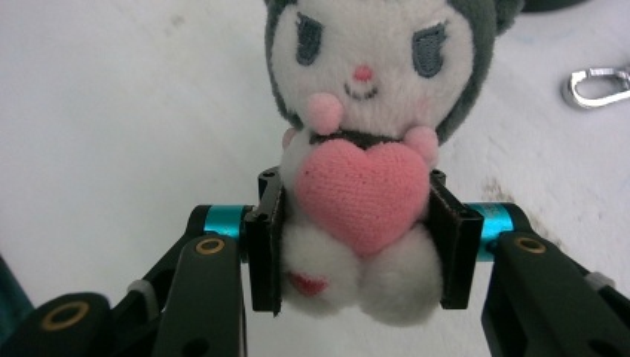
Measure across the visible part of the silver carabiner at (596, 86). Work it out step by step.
Real size ~ 2.2 cm
Endpoints: (596, 68), (597, 106)
Apparent size = sqrt((597 - 596)**2 + (106 - 68)**2) = 38 px
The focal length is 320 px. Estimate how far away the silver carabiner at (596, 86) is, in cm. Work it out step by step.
Distance = focal length * real size / apparent size = 320 * 2.2 / 38 = 18.5 cm
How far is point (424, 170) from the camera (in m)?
0.077
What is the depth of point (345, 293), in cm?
7.9
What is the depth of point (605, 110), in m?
0.182
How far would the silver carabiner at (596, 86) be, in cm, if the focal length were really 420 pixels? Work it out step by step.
Distance = focal length * real size / apparent size = 420 * 2.2 / 38 = 24.3 cm
